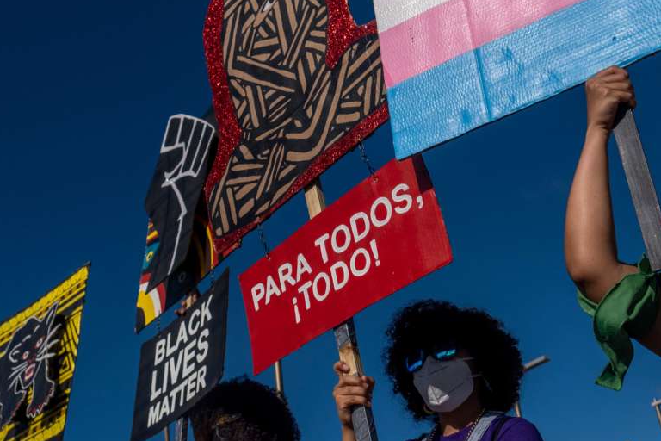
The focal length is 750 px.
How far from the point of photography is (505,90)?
2.49 meters

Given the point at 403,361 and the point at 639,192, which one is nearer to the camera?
the point at 639,192

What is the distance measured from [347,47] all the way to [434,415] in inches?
70.6

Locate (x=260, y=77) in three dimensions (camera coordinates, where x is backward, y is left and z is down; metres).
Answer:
(-4.33, 0.39, -0.80)

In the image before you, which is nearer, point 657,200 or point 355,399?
point 657,200

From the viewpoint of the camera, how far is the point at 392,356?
3014 mm

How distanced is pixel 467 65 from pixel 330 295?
1.12m

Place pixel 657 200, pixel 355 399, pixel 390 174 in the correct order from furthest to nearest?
1. pixel 390 174
2. pixel 355 399
3. pixel 657 200

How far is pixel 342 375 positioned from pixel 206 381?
4.64ft

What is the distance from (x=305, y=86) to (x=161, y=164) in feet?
7.26

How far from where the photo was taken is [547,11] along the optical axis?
8.14 feet

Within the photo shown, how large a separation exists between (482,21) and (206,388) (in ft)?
7.52

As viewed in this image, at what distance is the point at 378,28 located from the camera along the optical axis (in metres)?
3.06

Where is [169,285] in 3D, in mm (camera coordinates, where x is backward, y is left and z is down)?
(-5373, 1120, 460)

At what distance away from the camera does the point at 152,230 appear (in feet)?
19.6

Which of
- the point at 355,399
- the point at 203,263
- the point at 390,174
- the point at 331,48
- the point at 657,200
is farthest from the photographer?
the point at 203,263

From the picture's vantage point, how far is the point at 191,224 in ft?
16.9

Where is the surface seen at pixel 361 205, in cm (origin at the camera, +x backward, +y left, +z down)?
(-322, -13, -6)

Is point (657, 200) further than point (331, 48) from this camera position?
No

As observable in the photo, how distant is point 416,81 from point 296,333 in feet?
4.06

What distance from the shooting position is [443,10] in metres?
2.85

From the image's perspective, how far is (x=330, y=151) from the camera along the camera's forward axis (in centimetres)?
355

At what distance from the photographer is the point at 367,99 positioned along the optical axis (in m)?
3.40
